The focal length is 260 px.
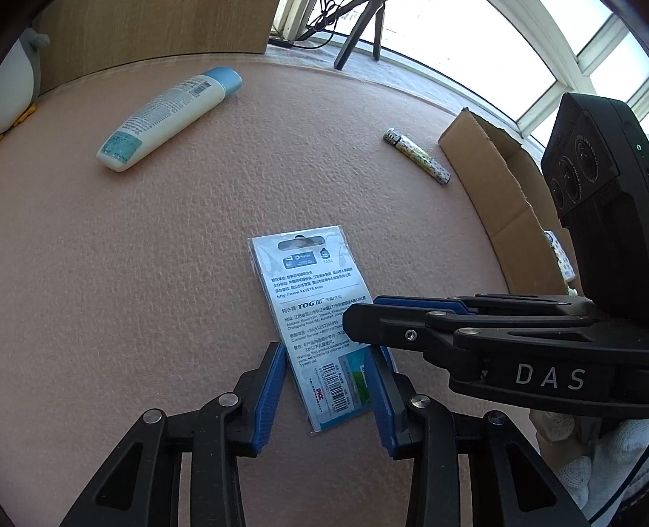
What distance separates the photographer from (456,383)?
0.069 meters

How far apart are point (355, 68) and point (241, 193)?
36.4cm

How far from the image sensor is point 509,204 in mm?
208

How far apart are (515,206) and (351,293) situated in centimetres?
19.3

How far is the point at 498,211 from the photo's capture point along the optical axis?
0.224 meters

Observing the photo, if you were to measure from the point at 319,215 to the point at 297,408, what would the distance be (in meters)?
0.120

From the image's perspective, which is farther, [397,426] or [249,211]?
[249,211]

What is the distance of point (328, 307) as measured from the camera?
0.139m

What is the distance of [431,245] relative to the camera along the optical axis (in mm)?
199

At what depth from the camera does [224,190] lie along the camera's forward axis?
0.519 ft

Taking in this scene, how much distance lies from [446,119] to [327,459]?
49.0 cm

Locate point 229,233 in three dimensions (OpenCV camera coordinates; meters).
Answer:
(-0.056, -0.018, 0.146)

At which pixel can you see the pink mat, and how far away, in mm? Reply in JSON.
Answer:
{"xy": [154, 268], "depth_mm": 122}

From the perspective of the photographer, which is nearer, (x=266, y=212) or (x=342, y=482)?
(x=342, y=482)

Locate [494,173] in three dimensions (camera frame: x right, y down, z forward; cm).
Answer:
(17.6, -9.8, 22.1)

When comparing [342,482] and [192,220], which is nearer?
[342,482]

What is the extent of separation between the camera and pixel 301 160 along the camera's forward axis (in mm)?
194

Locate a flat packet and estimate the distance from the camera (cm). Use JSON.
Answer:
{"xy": [311, 327], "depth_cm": 13.1}

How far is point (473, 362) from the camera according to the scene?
6.6 centimetres
